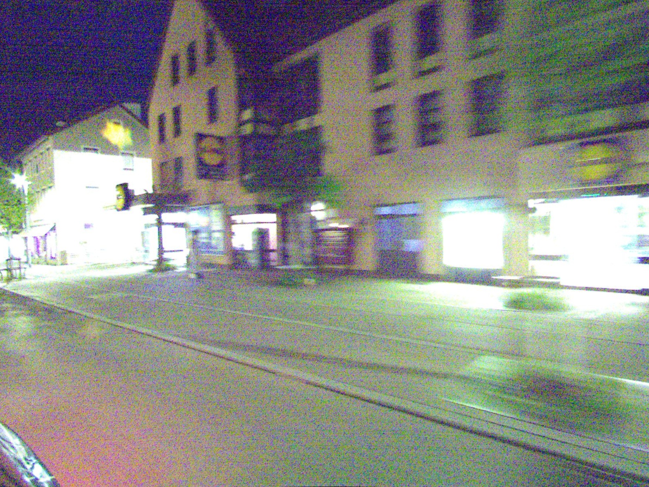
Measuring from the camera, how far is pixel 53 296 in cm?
1266

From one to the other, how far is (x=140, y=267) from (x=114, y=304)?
12.8 m

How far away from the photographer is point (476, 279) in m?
11.9

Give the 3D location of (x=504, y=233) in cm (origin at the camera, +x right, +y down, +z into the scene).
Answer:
(505, -28, 1118)

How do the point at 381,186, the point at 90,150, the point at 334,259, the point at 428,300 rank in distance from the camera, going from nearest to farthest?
the point at 428,300 < the point at 381,186 < the point at 334,259 < the point at 90,150

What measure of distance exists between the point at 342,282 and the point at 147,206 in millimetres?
11084

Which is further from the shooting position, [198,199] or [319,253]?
[198,199]

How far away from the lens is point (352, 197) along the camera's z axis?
15215 mm

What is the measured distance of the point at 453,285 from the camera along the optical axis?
11355mm

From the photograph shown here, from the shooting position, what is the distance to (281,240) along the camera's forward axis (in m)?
18.5

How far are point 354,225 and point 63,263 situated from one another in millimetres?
25330

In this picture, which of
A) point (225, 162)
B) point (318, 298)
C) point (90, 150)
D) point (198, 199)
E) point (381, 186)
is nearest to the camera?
point (318, 298)

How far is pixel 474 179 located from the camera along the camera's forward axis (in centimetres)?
1176

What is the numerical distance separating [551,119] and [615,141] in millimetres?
6717

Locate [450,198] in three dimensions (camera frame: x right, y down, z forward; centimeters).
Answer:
(393, -136, 1252)

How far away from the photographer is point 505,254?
11.2 metres

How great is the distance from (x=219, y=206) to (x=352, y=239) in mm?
7659

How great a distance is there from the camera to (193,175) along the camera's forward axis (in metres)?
21.4

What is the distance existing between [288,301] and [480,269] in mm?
6031

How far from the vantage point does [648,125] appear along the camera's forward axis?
8.56m

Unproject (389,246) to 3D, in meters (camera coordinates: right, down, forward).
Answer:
(2.29, 0.10, 14.25)

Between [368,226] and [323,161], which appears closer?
[368,226]

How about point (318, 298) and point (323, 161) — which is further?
point (323, 161)
